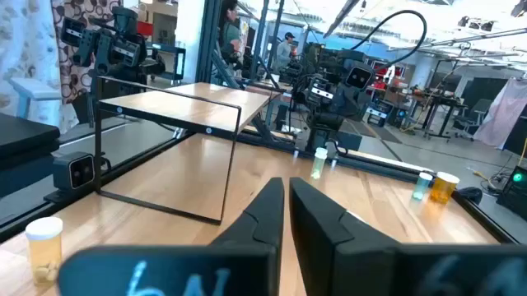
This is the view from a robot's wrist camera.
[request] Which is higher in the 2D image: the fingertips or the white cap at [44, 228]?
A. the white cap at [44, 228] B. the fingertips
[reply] B
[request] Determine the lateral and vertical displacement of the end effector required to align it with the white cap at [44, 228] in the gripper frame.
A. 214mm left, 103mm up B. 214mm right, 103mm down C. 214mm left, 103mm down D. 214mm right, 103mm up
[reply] C
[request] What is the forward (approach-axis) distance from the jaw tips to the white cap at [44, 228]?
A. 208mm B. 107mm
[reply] B
